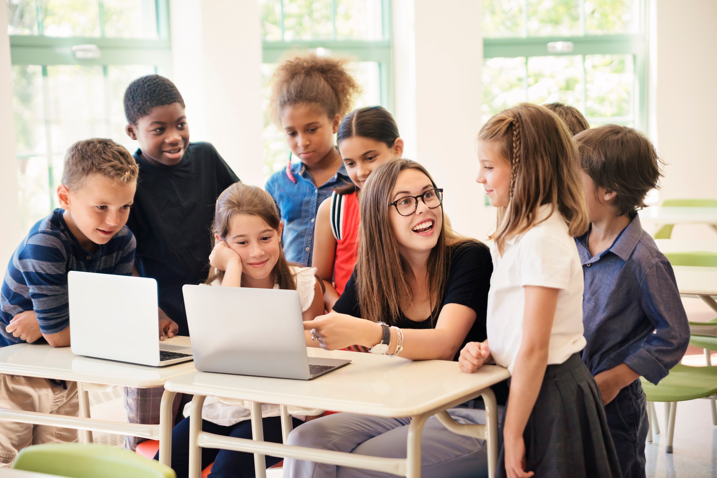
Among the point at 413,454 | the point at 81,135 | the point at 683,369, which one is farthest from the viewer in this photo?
the point at 81,135

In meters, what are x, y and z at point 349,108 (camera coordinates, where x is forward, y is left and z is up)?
(2.69, 0.04, 0.52)

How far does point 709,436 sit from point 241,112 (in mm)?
3231

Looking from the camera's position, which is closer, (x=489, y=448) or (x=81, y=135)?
(x=489, y=448)

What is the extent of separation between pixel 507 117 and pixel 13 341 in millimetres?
1618

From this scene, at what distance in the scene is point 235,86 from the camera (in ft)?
14.5

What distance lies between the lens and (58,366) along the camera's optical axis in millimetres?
1728

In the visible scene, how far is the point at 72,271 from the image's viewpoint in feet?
5.73

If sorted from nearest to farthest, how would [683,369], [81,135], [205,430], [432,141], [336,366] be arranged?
1. [336,366]
2. [205,430]
3. [683,369]
4. [81,135]
5. [432,141]

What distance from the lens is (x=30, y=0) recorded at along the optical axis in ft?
13.1

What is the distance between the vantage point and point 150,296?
1.60m

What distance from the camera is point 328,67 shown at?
2.72 meters

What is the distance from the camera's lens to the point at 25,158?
4.07 m

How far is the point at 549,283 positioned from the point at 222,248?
1.04m

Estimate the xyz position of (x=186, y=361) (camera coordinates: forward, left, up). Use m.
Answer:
(1.77, 0.45, -0.32)

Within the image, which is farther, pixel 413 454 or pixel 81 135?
pixel 81 135

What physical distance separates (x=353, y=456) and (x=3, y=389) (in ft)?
3.91

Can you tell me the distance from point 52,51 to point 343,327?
343 centimetres

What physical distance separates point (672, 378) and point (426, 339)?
125 cm

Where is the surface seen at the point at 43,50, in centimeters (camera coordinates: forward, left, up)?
(409, 190, 114)

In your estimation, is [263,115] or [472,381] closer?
[472,381]

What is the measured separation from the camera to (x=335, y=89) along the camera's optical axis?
265 cm

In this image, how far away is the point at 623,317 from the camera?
5.49 ft
